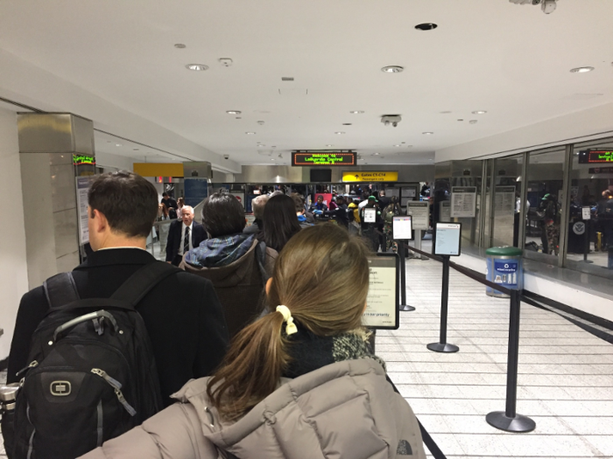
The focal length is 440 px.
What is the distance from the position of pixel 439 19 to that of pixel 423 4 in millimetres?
316

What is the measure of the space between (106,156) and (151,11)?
11.4 metres

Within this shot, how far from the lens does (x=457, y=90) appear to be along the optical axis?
530cm

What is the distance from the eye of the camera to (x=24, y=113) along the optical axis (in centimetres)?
446

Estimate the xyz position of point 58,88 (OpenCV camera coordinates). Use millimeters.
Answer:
(-2554, -1451, 4492)

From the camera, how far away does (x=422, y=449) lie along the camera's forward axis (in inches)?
38.9

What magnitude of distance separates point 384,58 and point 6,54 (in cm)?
325

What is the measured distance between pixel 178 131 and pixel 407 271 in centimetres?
591

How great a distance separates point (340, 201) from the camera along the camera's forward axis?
13883 mm

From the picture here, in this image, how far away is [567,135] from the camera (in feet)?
22.6

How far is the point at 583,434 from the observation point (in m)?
3.22

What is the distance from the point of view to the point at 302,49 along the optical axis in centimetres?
371

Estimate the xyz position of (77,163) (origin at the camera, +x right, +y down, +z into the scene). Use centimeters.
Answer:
(-247, -71, 472)

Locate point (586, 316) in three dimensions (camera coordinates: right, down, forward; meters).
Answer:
(1.43, 0.45, 2.24)

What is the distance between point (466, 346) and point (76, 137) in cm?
491

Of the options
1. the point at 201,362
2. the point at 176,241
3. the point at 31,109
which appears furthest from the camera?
the point at 176,241

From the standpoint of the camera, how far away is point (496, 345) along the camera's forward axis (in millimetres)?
5043

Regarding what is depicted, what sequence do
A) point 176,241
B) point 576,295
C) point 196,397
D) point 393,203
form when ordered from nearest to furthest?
point 196,397
point 176,241
point 576,295
point 393,203

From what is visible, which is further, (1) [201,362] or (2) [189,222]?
(2) [189,222]

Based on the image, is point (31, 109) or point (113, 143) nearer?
point (31, 109)

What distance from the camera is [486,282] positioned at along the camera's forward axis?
3.69 meters

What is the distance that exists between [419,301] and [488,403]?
136 inches

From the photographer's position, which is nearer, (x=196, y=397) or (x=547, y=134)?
(x=196, y=397)
